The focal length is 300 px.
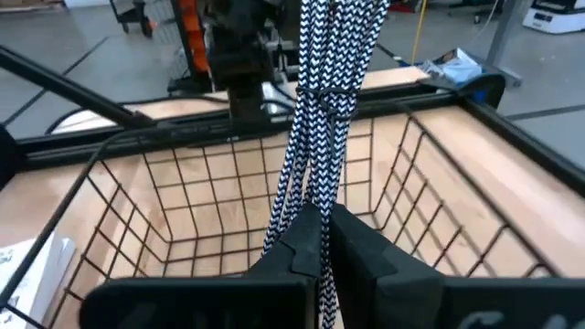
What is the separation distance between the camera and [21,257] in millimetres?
278

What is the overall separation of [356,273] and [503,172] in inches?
15.82

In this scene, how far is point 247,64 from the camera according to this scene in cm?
39.7

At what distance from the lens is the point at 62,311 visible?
0.897ft

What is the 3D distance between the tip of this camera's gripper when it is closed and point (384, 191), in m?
0.265

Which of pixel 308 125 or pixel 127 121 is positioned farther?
pixel 127 121

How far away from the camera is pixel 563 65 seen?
2.664 meters

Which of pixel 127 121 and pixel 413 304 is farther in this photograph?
pixel 127 121

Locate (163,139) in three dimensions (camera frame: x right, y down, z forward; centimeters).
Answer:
(-20.3, -4.2, 45.7)

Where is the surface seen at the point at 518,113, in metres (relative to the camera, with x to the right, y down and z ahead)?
(1.585, -0.371, 2.073)

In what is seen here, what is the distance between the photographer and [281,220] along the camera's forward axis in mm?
109

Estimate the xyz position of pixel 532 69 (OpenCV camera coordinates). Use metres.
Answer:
(2.143, -0.867, 2.641)

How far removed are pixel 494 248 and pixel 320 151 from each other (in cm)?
28.5

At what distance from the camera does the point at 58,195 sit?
0.403m

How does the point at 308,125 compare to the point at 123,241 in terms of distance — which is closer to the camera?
the point at 308,125

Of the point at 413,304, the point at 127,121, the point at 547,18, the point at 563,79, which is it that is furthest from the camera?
the point at 547,18

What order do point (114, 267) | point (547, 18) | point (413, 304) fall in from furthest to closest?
point (547, 18) > point (114, 267) > point (413, 304)

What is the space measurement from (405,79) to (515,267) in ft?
1.320

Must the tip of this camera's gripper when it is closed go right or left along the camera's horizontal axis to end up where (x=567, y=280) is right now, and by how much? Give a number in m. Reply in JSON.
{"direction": "right", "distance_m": 0.022}

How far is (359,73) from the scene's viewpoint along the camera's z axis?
101 mm

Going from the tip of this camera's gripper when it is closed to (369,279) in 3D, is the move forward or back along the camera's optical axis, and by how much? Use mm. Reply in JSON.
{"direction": "back", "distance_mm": 49}

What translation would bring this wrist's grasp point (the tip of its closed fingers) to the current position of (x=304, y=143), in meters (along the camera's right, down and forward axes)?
(-0.007, -0.026, -0.003)

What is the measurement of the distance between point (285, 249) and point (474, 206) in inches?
13.43

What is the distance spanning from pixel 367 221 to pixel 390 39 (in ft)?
11.291

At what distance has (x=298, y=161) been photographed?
107 millimetres

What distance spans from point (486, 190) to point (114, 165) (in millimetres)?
513

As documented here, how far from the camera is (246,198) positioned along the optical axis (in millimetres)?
372
